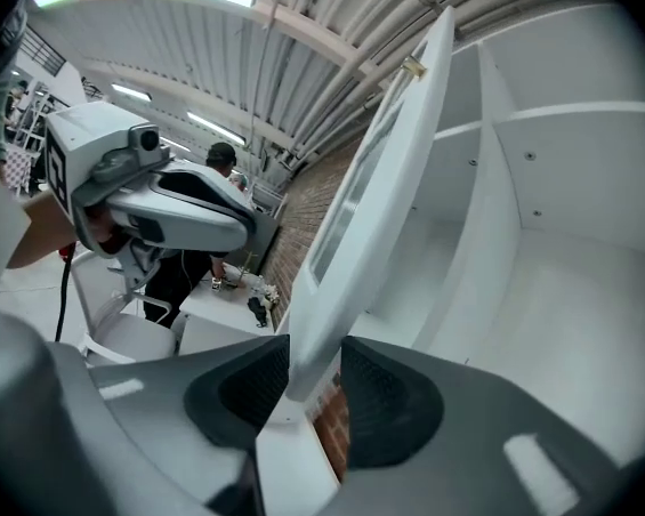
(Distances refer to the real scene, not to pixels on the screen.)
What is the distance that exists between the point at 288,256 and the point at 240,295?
0.58 metres

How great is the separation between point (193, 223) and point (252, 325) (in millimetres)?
1234

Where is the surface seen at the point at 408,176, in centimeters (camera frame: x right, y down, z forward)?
(5.3, -5.0, 9.5)

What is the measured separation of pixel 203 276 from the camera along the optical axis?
1302 millimetres

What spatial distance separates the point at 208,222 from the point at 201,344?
1.26 m

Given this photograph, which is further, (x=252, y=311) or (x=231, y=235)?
(x=252, y=311)

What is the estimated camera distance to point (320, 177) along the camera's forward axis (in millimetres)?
1843

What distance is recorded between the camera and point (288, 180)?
144.75 inches

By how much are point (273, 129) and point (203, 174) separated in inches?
125.57

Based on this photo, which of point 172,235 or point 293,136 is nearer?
point 172,235

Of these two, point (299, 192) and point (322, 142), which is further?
point (299, 192)

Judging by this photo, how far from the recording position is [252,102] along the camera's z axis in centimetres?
193.5

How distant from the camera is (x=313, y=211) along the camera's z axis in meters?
1.57

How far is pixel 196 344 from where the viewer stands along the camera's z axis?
92.1 cm

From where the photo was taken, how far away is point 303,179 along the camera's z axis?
8.511ft

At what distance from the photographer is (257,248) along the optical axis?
2.41 meters

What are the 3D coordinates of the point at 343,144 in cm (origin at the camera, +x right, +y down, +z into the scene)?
(23.0, -122.8, 167.1)
